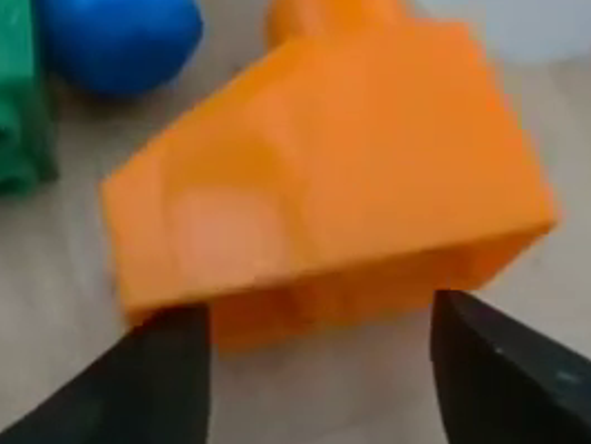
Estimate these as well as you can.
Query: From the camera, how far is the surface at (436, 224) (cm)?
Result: The surface at (436, 224) sits about 10 centimetres away.
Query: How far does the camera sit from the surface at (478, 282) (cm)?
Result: That's 12 centimetres.
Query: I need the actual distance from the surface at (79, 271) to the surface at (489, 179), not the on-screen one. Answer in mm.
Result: roughly 75 millimetres
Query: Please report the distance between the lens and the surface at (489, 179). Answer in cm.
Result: 10 centimetres.
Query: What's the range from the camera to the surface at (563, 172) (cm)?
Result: 16 centimetres, roughly.
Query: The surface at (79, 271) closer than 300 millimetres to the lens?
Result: Yep.
